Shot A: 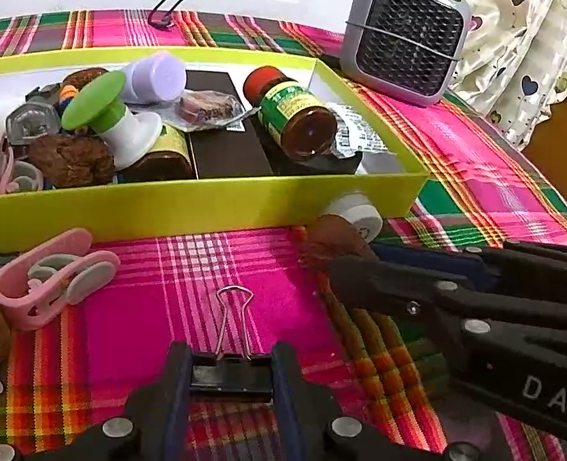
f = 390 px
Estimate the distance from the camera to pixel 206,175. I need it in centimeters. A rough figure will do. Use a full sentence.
The distance between the lens and pixel 206,175 is 16 centimetres.
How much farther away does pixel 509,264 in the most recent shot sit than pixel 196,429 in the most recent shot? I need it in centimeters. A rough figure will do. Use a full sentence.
The range offset of pixel 509,264 in the most recent shot beyond pixel 196,429 in the most recent shot is 2 centimetres.
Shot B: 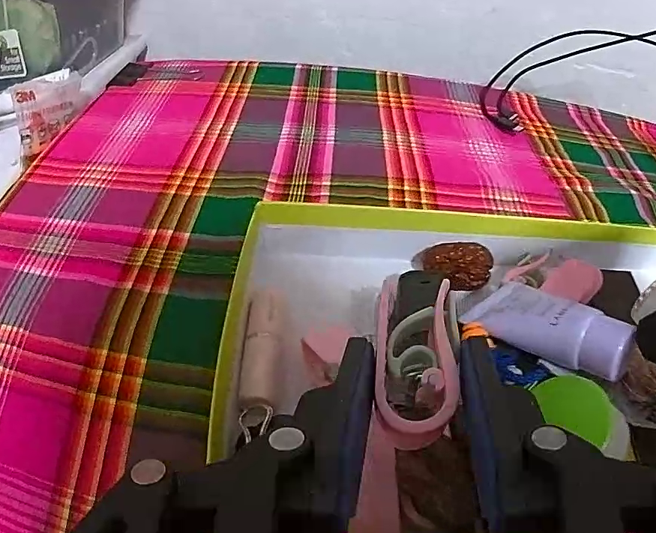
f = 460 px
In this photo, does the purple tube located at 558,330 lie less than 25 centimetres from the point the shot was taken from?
yes
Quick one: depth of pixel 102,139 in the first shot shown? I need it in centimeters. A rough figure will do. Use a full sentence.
The distance between the lens and pixel 102,139 in the first shot shown is 15 centimetres.
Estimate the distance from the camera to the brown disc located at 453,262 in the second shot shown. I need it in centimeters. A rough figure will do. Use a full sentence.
The depth at the brown disc located at 453,262 in the second shot shown is 21 centimetres.
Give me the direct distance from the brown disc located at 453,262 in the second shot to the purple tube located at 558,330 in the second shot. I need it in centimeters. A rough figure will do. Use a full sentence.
The real-world distance between the brown disc located at 453,262 in the second shot and the purple tube located at 558,330 in the second shot is approximately 7 centimetres.
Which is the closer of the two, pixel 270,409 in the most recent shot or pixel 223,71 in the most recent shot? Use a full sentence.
In the depth comparison of pixel 270,409 in the most recent shot and pixel 223,71 in the most recent shot, the closer one is pixel 270,409 in the most recent shot.
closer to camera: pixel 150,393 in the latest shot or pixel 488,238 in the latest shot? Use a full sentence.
Pixel 150,393 in the latest shot and pixel 488,238 in the latest shot differ in depth, and the closer of them is pixel 150,393 in the latest shot.
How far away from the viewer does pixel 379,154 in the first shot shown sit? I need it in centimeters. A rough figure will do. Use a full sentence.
Pixel 379,154 in the first shot shown lies at roughly 22 centimetres from the camera.
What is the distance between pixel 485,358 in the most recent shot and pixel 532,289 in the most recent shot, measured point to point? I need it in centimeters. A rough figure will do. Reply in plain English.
Straight-line distance, pixel 485,358 in the most recent shot to pixel 532,289 in the most recent shot: 8 centimetres.
